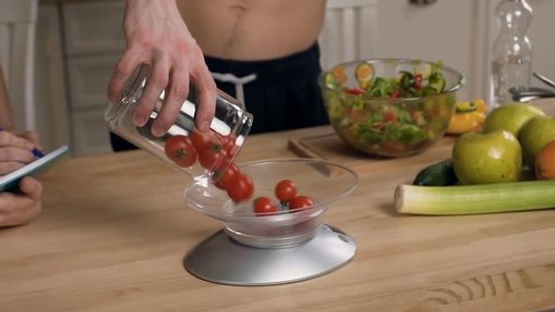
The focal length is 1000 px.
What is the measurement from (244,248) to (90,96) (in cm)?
163

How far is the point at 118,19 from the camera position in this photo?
2591mm

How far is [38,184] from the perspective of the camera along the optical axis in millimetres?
1217

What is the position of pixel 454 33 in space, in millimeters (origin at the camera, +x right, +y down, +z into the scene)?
(534, -368, 2996)

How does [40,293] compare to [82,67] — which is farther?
[82,67]

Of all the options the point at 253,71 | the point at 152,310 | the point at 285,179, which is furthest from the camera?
the point at 253,71

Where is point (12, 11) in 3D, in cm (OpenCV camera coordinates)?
(-54, -30, 206)

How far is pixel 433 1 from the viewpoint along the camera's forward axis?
2.91 m

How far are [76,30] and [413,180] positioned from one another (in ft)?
4.78

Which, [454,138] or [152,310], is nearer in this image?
[152,310]

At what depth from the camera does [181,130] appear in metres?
1.09

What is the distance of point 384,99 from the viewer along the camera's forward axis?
137cm

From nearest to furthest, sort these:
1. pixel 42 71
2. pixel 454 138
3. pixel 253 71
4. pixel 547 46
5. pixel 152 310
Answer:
pixel 152 310 → pixel 454 138 → pixel 253 71 → pixel 42 71 → pixel 547 46

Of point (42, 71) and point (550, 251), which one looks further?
point (42, 71)

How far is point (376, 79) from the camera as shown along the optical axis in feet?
4.78

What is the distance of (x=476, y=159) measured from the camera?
124 centimetres

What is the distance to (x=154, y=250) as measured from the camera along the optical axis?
113cm

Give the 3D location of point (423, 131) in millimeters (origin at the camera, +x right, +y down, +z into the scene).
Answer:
(203, -34, 1386)

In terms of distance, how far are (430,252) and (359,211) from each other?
0.49ft

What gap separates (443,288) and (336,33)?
1.32m

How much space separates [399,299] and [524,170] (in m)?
0.42

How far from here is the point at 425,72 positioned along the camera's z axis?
154 centimetres

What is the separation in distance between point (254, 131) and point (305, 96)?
0.12 m
